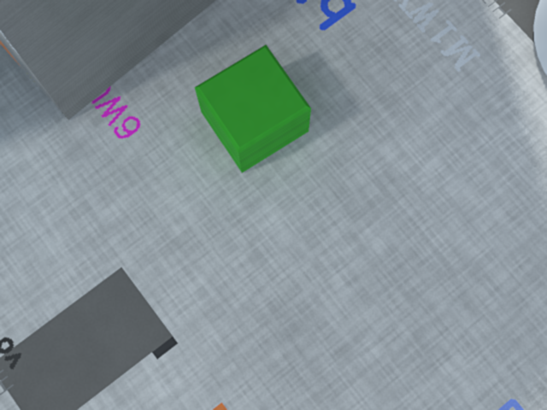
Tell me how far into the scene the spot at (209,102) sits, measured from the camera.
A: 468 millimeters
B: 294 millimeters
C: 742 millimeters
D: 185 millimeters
B
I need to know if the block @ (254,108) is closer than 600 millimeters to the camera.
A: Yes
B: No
A
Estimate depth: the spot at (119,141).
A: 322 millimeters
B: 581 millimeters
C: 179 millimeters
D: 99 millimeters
A
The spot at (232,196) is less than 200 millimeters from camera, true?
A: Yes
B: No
B
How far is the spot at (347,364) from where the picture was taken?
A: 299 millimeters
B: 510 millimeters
A
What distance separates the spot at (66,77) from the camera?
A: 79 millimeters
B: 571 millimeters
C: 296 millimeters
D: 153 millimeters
C
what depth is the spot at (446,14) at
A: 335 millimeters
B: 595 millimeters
A
